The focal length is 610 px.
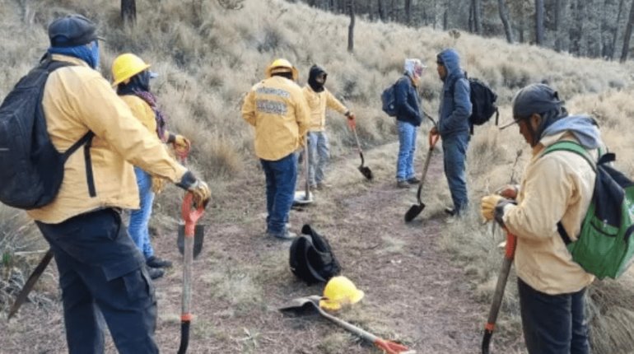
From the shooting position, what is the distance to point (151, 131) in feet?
16.3

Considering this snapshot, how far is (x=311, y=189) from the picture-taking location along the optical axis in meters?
8.73

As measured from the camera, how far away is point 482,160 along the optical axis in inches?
377

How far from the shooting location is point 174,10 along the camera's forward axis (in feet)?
47.1

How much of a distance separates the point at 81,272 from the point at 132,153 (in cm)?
76

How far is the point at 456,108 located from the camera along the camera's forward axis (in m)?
6.59

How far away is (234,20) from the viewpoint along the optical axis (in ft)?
49.8

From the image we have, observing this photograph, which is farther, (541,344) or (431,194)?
(431,194)

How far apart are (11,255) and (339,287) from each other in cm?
262

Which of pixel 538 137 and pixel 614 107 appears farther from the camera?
pixel 614 107

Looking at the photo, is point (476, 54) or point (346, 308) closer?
point (346, 308)

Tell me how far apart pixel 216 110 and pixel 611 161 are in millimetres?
7807

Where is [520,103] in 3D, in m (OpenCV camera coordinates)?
(1.10, -0.40, 3.29)

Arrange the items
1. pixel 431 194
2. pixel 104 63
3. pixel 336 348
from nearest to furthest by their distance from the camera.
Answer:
pixel 336 348
pixel 431 194
pixel 104 63

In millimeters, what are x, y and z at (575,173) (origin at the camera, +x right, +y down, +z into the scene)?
(1248, -18, 2936)

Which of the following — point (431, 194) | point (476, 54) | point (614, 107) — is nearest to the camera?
point (431, 194)

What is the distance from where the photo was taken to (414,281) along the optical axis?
5.66 metres

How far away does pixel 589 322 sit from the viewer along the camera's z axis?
458 centimetres

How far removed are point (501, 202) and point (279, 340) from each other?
2001mm

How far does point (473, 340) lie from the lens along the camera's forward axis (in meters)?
4.57

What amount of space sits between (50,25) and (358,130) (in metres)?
9.20

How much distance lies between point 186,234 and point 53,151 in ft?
3.48

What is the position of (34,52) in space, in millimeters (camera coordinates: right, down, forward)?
(-4794, -2121, 10320)
